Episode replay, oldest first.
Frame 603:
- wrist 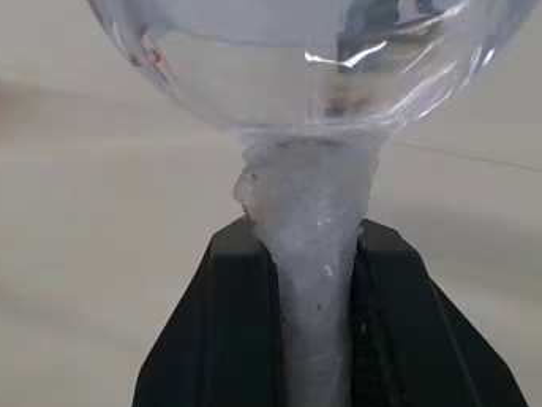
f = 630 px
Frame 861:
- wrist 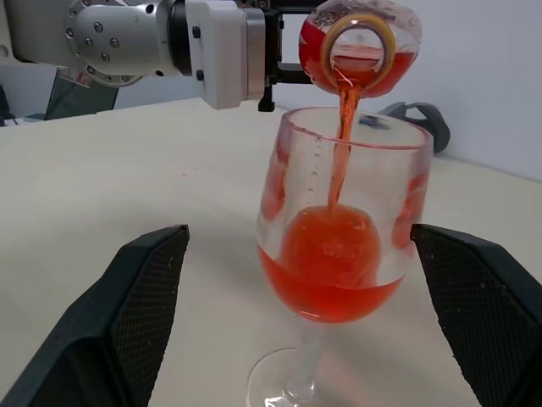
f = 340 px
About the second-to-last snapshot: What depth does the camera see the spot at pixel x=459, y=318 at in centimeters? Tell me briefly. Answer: Maybe 7.1 centimetres.
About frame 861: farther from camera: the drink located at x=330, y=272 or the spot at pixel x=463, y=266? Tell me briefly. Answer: That's the drink located at x=330, y=272.
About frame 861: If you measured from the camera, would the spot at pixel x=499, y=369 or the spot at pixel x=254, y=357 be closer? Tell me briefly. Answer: The spot at pixel x=499, y=369, I think.
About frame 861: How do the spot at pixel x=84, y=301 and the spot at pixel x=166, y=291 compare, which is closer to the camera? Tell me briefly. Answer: The spot at pixel x=84, y=301, it seems.
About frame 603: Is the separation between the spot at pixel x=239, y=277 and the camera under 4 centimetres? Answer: No
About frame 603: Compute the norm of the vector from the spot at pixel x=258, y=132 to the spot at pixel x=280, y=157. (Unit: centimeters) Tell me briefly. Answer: It's about 0.5 centimetres.
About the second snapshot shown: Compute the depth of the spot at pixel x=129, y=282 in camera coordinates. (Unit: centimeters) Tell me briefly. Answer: It's 6.5 centimetres away.
